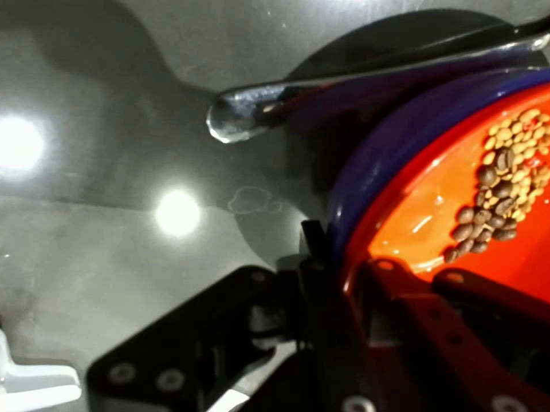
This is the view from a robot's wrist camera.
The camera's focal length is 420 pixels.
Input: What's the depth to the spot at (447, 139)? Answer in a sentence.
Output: That's 12.1 cm.
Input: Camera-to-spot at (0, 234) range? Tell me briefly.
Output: Approximately 16.7 cm.
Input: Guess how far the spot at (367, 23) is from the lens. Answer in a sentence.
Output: The depth is 14.9 cm.
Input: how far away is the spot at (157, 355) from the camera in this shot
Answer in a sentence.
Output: I'd estimate 8.8 cm.
